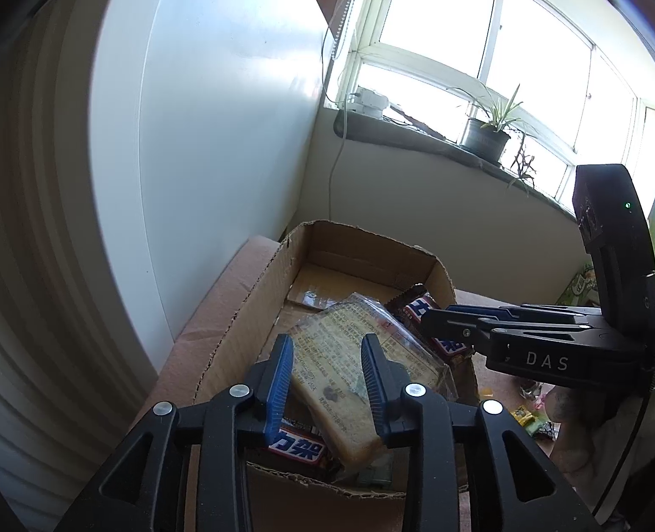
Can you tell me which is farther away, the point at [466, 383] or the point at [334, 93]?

The point at [334, 93].

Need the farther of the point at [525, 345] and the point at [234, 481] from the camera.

The point at [525, 345].

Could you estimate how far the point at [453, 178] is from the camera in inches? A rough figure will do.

~26 inches.

